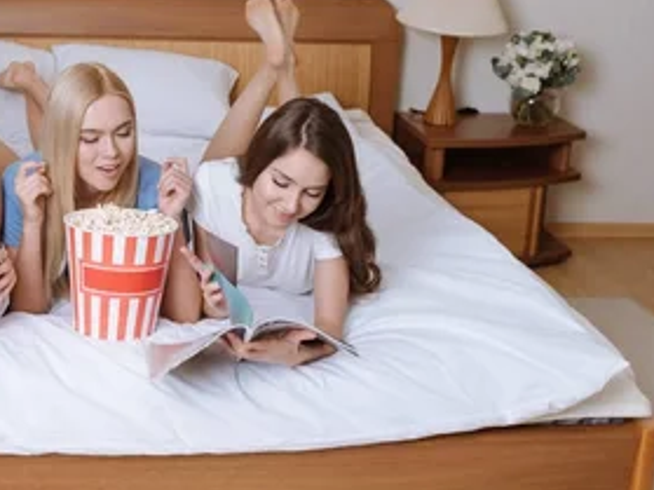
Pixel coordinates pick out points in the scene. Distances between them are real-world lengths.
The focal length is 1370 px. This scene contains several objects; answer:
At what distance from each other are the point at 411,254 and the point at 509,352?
20.3 inches

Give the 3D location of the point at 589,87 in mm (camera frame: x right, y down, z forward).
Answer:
(837, -503, 4434)

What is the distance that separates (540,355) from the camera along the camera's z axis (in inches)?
93.9

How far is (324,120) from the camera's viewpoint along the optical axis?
2.32m

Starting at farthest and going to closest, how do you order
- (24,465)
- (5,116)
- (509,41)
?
(509,41), (5,116), (24,465)

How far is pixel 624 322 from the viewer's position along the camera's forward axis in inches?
148

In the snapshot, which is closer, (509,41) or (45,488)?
(45,488)

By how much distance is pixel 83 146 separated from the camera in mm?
2330

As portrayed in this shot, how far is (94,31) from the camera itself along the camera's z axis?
12.5 ft

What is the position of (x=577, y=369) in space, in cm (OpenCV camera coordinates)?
(42, 21, 236)

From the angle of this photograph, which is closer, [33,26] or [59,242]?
[59,242]

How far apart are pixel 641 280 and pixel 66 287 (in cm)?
218

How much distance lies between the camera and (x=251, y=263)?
8.21 feet

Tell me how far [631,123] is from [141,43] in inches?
65.0

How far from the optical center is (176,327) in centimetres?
233

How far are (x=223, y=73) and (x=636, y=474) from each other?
1.83 m

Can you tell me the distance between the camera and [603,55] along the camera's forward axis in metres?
4.40

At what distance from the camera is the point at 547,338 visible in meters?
2.43

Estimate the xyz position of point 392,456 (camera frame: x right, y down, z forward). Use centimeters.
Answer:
(11, 35, 231)

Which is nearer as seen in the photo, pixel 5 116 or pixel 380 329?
pixel 380 329

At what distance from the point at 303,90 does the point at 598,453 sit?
193cm

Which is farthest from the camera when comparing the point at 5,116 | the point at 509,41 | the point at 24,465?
the point at 509,41

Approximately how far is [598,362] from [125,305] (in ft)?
2.67
